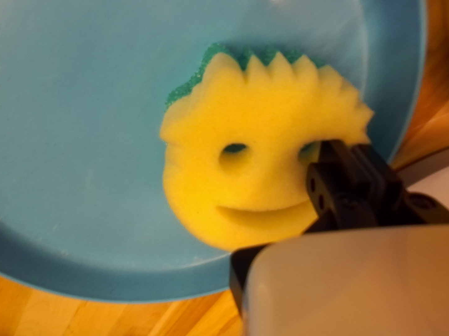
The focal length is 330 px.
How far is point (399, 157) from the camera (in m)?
0.219
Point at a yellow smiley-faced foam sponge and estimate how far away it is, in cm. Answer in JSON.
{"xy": [247, 118], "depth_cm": 13.7}
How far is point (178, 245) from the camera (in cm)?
22.9
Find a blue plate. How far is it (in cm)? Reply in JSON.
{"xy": [46, 75], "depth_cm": 15.1}
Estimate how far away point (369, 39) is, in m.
0.159
